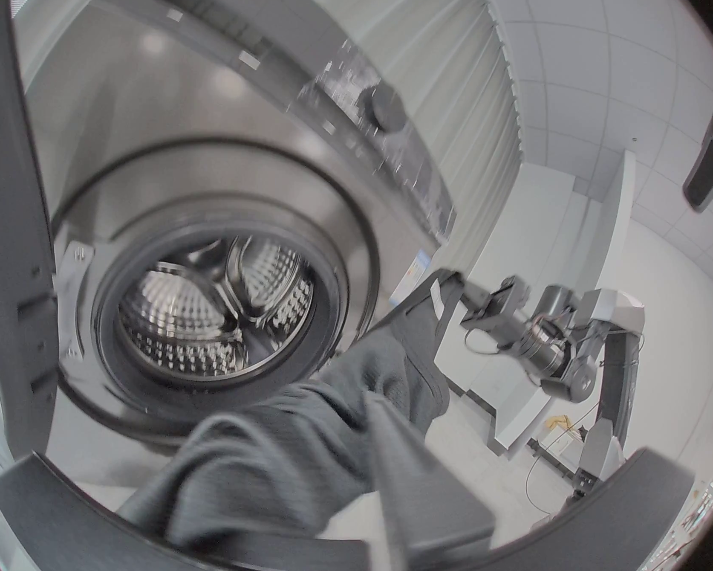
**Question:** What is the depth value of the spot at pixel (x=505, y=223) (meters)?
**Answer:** The camera is 2.30 meters from the spot at pixel (x=505, y=223).

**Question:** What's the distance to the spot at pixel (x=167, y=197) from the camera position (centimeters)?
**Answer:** 14 centimeters.

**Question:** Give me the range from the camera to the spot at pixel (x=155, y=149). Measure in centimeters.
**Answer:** I'd estimate 11 centimeters.

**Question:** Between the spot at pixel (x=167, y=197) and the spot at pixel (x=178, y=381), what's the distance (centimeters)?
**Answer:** ~30 centimeters

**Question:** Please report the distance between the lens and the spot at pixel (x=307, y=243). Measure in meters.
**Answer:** The depth is 0.24 meters.

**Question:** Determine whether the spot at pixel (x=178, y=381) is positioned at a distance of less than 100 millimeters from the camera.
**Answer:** no

